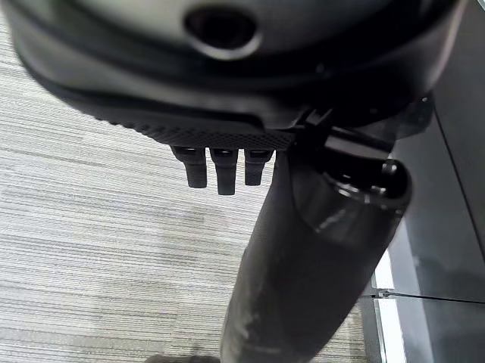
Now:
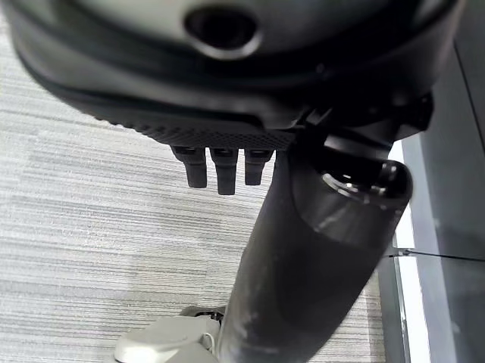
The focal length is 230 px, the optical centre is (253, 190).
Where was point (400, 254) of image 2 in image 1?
[380, 295]
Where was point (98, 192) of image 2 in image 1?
[69, 228]
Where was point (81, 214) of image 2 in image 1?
[48, 251]
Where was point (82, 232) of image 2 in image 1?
[47, 270]
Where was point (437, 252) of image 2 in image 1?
[418, 292]
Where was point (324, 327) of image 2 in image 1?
on the gripper
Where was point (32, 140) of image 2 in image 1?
[8, 174]
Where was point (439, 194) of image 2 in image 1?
[416, 231]
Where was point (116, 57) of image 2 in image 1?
on the gripper
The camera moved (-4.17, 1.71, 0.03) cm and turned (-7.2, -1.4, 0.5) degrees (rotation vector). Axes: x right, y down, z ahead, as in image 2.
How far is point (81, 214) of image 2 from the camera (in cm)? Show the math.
In image 1: (48, 251)
Lens distortion: small
Without the rotation = (48, 251) rotated by (7.2, 1.4, -0.5) degrees = (63, 222)
Parallax in x = 63 - 81 = -18 px
Pixels from centre = 63 - 253 = -190 px
Depth = (focal length * move right - pixels from centre * move ahead) / parallax = (230 * (-4.17) - (-190) * 0.03) / (-18) = (-959.1 - (-5.7)) / (-18) = -953.4 / (-18) = 53.0 cm
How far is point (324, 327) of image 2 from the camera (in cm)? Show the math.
In image 1: it moves with the camera, so can't triangulate
Depth by eye: about 7.9 cm
